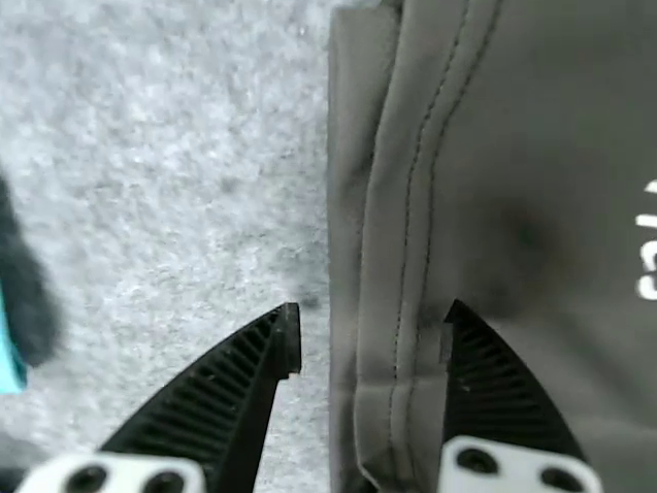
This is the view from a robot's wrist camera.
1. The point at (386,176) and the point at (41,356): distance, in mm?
111 mm
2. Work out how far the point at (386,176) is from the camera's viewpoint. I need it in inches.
4.2 in
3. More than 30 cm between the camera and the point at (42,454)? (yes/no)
no
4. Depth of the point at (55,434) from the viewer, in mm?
150 mm
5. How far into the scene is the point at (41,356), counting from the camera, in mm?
135 mm
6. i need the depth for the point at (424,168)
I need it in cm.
10.7 cm
